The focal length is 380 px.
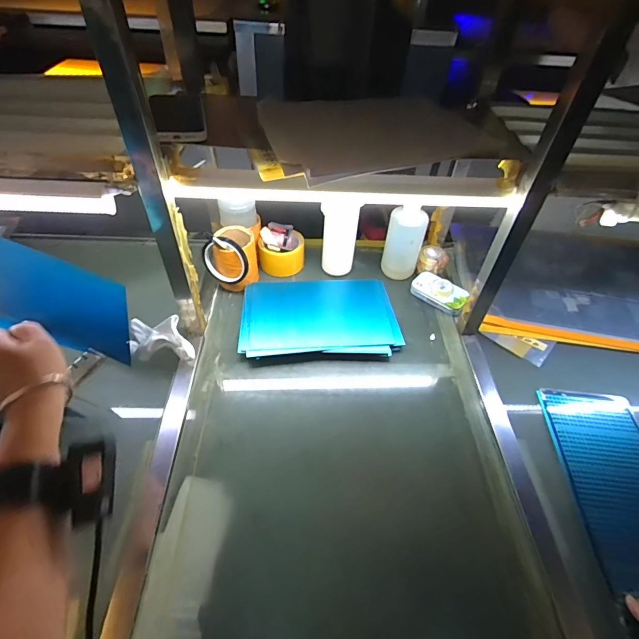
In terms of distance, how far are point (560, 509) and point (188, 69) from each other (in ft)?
2.815

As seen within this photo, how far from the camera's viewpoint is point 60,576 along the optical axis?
0.296m

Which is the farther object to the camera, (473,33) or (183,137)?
(473,33)

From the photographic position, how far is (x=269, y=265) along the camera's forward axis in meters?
0.792

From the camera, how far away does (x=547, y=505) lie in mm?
521

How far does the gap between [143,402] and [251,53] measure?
1.153 metres

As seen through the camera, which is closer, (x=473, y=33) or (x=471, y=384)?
(x=471, y=384)

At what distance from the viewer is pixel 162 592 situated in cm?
42.2

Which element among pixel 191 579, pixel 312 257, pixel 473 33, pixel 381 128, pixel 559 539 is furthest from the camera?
pixel 473 33

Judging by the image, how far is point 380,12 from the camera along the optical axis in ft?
5.642

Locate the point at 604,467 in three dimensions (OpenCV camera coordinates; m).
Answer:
(0.426, 0.220, 0.566)

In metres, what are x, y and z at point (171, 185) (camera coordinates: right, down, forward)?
(-0.197, -0.178, 0.504)

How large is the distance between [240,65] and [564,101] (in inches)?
47.03

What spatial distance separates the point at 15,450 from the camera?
0.322 meters

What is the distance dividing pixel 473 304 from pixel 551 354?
19.2 centimetres

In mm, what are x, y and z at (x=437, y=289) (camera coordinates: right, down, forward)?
(235, -60, 759)

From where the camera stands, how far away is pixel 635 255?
835mm

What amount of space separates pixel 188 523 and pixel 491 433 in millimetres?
451

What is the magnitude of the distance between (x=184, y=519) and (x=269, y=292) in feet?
1.331

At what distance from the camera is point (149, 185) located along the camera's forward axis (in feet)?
1.533

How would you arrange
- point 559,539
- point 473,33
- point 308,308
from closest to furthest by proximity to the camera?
1. point 559,539
2. point 308,308
3. point 473,33

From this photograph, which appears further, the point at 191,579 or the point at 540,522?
the point at 540,522

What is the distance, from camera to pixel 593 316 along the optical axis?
80.0 cm
